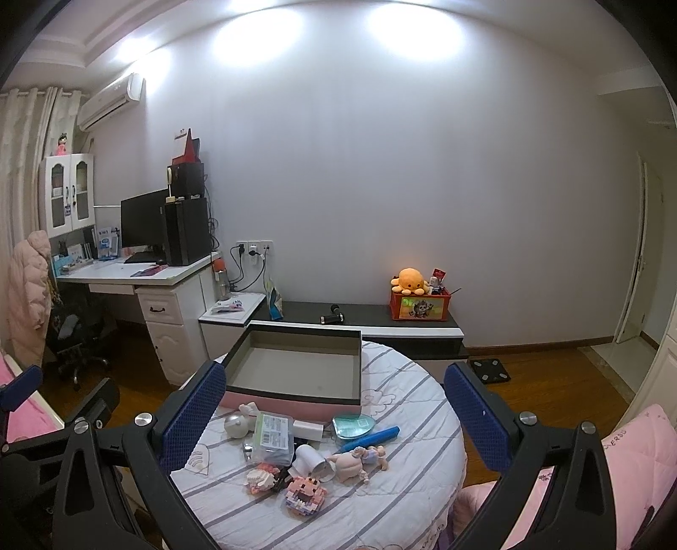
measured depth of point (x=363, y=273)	1.6 meters.
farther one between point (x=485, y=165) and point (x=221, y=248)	Point (x=221, y=248).
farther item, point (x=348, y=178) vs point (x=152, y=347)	Point (x=152, y=347).
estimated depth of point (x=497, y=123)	1.2 meters.
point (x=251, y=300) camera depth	1.6 meters.
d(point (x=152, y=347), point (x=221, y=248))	1.1 meters.
